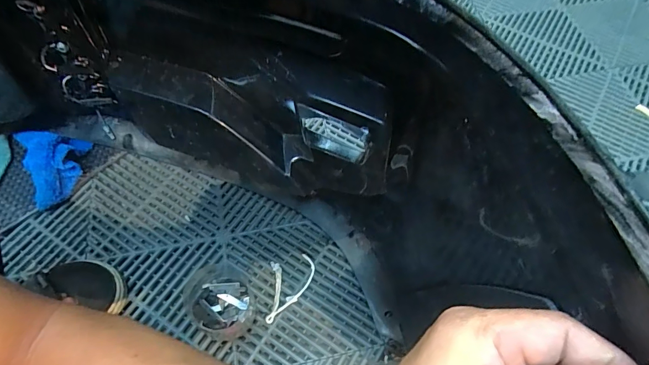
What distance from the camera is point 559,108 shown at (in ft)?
0.504

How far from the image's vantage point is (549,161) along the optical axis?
0.173 m

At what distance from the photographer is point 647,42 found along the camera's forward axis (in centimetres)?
81.2

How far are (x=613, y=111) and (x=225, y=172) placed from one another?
718 mm

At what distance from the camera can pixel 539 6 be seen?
86.0 centimetres

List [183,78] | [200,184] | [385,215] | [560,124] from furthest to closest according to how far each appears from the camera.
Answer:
1. [200,184]
2. [385,215]
3. [183,78]
4. [560,124]

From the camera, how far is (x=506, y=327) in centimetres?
16.1

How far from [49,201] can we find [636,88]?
106.3cm

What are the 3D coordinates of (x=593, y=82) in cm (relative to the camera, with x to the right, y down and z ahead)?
(52.7, -19.7, 75.4)

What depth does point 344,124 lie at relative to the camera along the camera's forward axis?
1.154ft

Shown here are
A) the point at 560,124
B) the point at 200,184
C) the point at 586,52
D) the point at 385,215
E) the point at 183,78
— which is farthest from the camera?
the point at 586,52

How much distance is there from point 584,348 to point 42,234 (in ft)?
2.258

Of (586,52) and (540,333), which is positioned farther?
(586,52)

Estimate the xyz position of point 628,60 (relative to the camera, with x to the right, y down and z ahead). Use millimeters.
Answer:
(617, -249, 780)

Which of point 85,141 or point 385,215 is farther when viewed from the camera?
point 85,141

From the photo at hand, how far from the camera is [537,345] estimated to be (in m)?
0.158

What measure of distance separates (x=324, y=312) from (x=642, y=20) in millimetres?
946

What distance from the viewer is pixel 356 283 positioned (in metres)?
0.565

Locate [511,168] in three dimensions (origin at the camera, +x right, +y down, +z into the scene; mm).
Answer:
(103, -7, 211)

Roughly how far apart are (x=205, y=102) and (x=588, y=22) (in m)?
0.864

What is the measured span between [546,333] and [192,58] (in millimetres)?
450

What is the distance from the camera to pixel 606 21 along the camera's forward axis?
0.854 meters

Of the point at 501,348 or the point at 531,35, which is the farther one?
the point at 531,35
